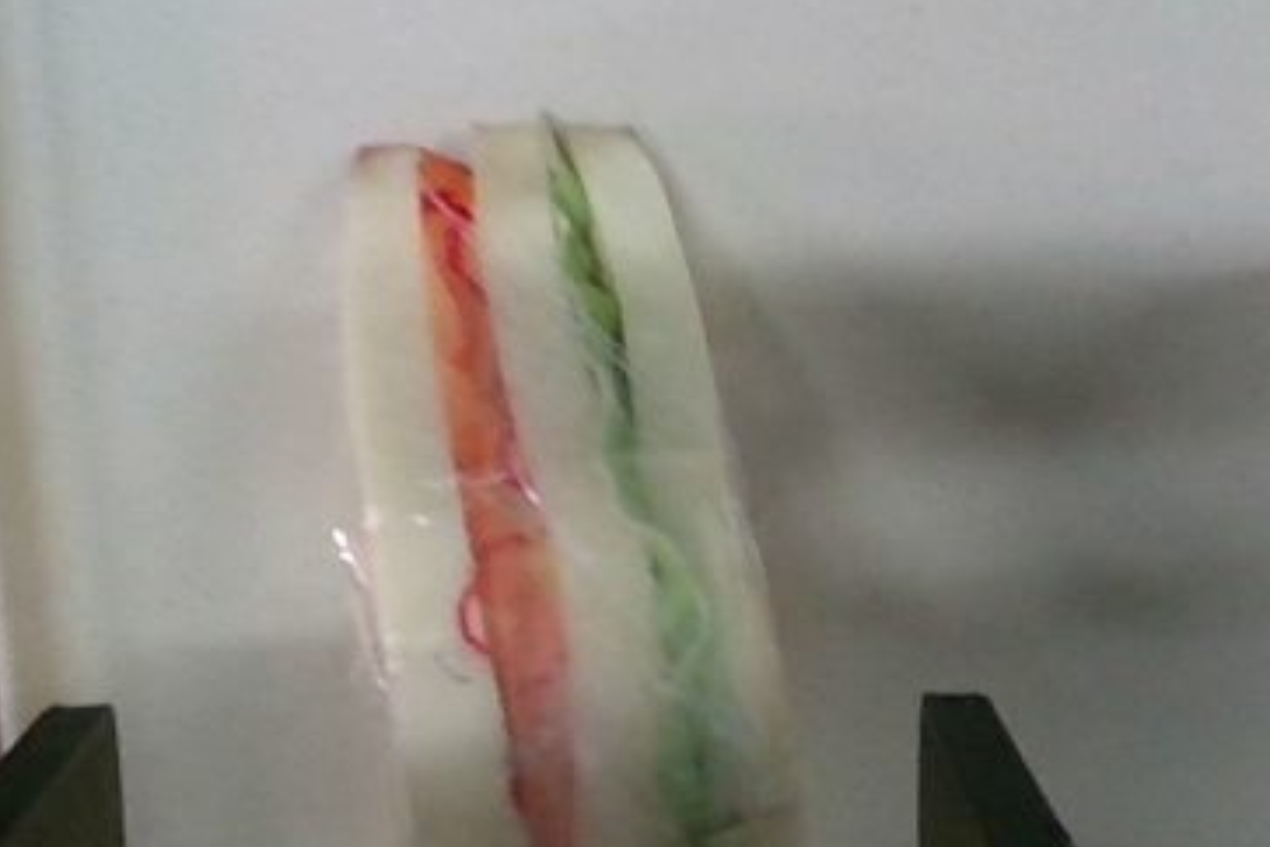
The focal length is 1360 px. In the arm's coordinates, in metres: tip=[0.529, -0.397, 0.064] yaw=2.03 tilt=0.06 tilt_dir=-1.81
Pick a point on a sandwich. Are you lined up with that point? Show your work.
Sandwich: at (572, 708)
Where the gripper would land: (511, 658)
Error right in the picture ≈ 0.008 m
Error up in the picture ≈ 0.001 m
Picture right, in the arm's axes = (cos(yaw), sin(yaw)) = (cos(2.03), sin(2.03)) = (-0.443, 0.896)
Picture up, in the arm's axes = (-sin(yaw), cos(yaw)) = (-0.896, -0.443)
Move = error right × picture right + error up × picture up = 0.008 × (-0.443, 0.896) + 0.001 × (-0.896, -0.443) = (-0.004, 0.007) m
Goal = tip + move = (0.529, -0.397) + (-0.004, 0.007) = (0.525, -0.390) m
Length of the move = √((-0.004)² + 0.007²) = 0.008 m
Lined up (within 0.02 m)? 0.008 < 0.02, so yes
